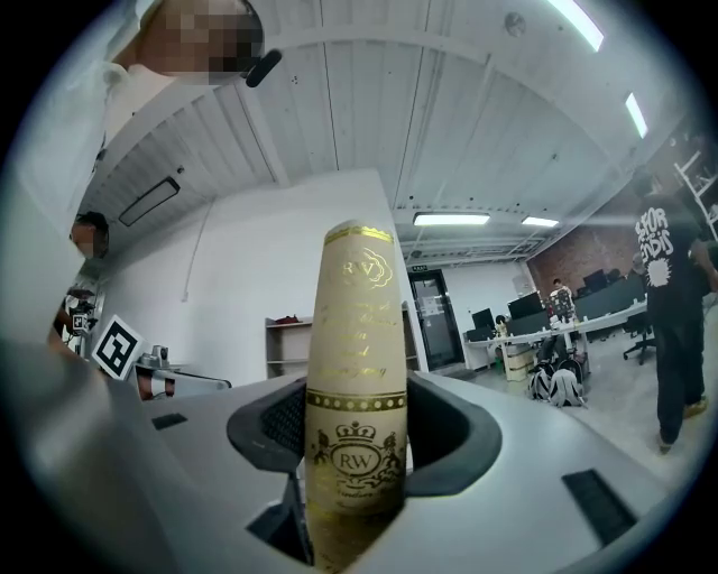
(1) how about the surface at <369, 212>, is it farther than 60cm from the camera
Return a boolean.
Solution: True
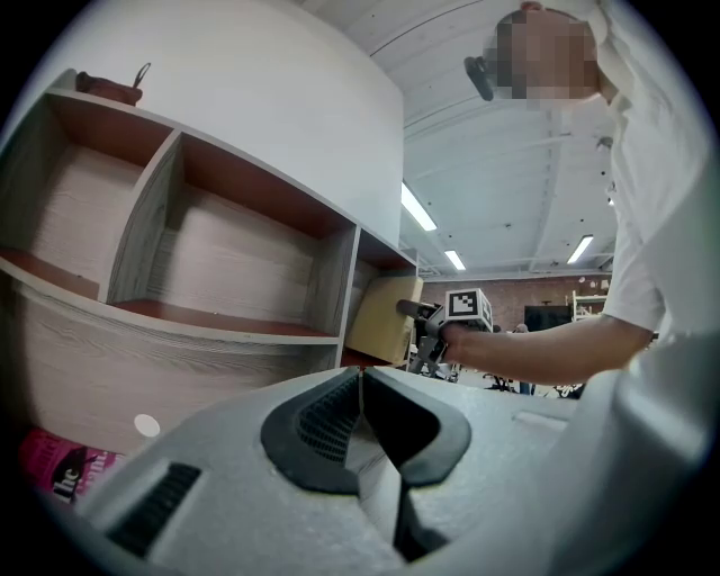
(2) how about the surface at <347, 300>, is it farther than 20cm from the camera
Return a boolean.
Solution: True
